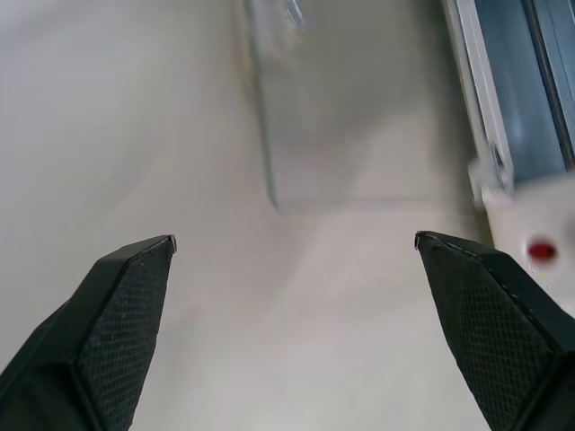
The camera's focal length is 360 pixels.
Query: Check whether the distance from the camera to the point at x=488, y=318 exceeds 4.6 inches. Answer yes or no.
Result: no
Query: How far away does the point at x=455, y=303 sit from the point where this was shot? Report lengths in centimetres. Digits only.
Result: 8.1
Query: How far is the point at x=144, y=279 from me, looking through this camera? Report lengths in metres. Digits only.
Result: 0.079
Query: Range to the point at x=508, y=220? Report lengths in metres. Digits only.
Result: 0.192
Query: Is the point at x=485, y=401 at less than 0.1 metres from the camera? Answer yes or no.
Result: yes
